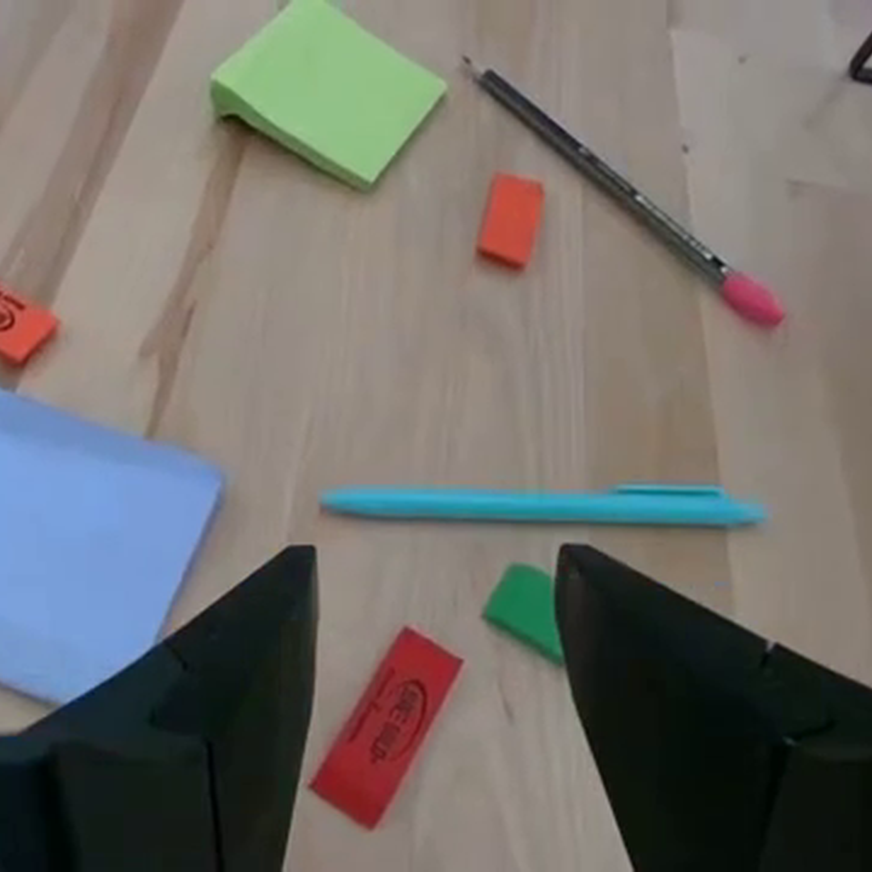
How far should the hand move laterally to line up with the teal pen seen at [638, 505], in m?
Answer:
For the teal pen seen at [638, 505]: 0.079 meters right.
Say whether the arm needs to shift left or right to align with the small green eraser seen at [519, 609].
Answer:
The small green eraser seen at [519, 609]? right.
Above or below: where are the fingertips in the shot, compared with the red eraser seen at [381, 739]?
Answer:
In the shot, the fingertips are above the red eraser seen at [381, 739].
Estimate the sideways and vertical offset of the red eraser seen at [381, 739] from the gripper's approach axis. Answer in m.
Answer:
The sideways and vertical offset from the gripper's axis to the red eraser seen at [381, 739] is 0.004 meters left and 0.093 meters down.
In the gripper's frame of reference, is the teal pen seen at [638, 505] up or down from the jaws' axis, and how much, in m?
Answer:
The up/down offset of the teal pen seen at [638, 505] from the tool axis, in the tool frame, is 0.052 meters down.
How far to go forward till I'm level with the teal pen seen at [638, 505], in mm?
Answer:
I'd say 132 millimeters.
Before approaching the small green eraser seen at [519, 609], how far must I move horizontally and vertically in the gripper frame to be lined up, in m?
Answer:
The sideways and vertical offset from the gripper's axis to the small green eraser seen at [519, 609] is 0.037 meters right and 0.073 meters down.
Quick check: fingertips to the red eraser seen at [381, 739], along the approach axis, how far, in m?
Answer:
0.072 meters.
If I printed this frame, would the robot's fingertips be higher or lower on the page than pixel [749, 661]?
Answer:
The robot's fingertips are higher in the frame.
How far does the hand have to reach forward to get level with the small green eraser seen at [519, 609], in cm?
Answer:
That'd be 10.3 centimeters.
